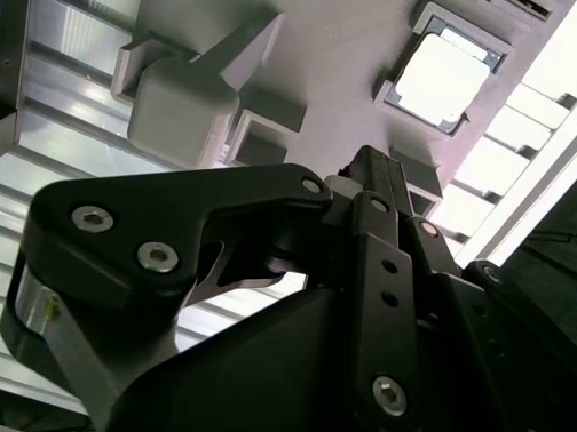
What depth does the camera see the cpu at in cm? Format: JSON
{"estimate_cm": 26}
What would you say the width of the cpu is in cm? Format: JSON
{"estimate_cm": 4}
